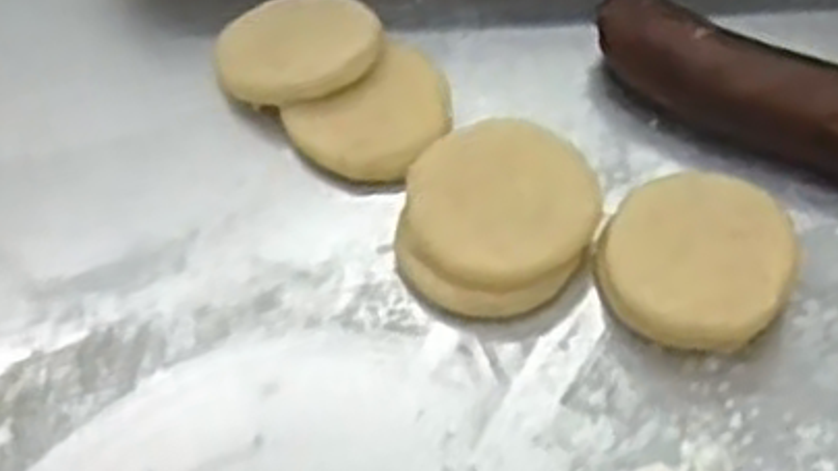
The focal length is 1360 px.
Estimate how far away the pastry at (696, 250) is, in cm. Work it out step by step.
Edge pixels: (593, 261), (798, 261)
Real span: about 6.9 cm
Apparent span = 798 - 593 = 205 px
Distance from the camera = focal length * real span / apparent span = 1360 * 6.9 / 205 = 45.8 cm
